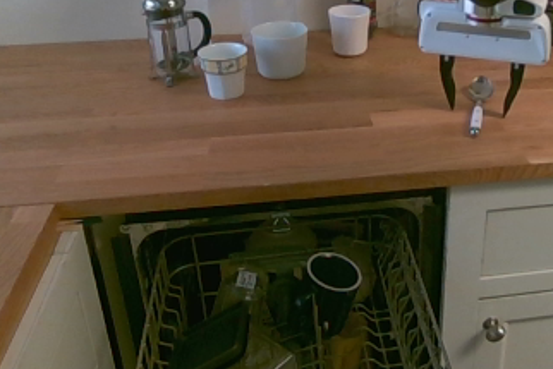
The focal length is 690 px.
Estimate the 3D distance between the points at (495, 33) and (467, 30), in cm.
4.1
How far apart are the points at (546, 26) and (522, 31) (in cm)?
3.6
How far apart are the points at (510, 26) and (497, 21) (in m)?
0.022
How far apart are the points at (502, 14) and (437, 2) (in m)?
0.110
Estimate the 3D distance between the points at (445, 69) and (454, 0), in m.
0.112
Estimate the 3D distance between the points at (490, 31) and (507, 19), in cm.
3.9
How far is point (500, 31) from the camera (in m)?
1.018
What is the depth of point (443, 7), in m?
1.032
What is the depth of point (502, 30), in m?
1.016
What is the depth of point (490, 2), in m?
0.855
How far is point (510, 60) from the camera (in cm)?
104.0
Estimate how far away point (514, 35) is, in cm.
101.3
